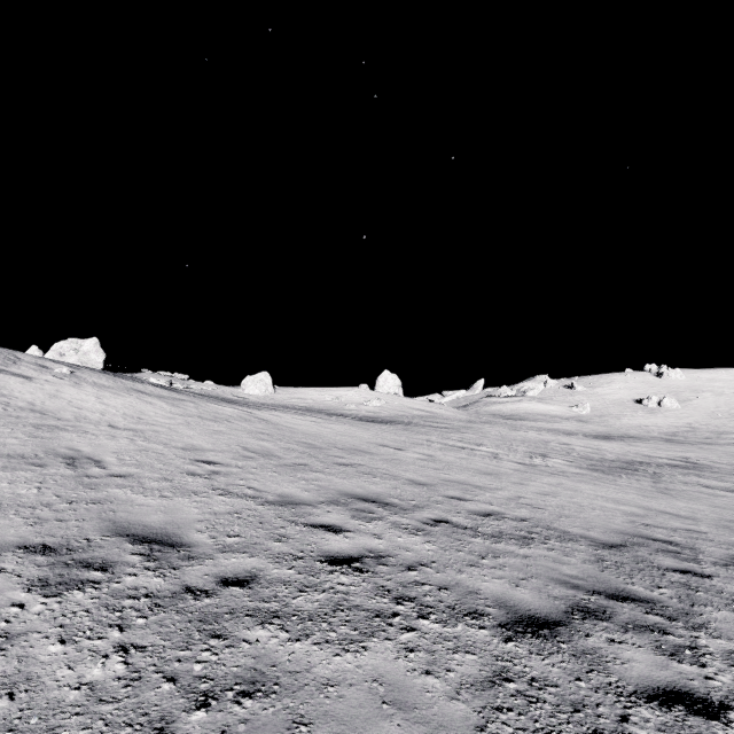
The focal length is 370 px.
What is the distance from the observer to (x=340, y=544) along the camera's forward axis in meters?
5.12

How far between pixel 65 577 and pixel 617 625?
18.3 ft

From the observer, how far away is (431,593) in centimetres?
412

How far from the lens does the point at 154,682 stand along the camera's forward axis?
96.1 inches

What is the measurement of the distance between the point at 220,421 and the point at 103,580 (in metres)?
11.0

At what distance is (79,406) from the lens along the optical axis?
1139 cm

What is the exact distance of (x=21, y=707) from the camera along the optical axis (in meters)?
2.14

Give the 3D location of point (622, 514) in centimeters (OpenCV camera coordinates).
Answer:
(673, 389, 968)

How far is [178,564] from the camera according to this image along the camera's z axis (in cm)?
395

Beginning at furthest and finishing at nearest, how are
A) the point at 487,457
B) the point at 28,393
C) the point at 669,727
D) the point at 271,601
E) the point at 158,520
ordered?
the point at 487,457, the point at 28,393, the point at 158,520, the point at 271,601, the point at 669,727

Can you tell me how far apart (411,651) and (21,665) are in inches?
109

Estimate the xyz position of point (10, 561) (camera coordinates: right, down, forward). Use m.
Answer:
(-3.43, 1.87, 3.54)

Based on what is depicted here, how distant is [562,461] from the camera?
18.5m

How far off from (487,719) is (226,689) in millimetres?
1771

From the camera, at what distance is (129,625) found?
2.94 metres

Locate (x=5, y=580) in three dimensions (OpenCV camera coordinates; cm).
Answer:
(-319, 189, 324)

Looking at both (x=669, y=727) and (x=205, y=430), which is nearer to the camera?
(x=669, y=727)

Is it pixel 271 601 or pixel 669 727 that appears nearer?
pixel 669 727

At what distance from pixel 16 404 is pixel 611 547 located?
1482cm

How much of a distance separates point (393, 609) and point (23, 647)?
2.94 m

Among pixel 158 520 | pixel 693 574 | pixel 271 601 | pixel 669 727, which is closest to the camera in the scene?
pixel 669 727

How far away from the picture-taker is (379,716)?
2.40 metres

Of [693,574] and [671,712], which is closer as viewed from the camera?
[671,712]
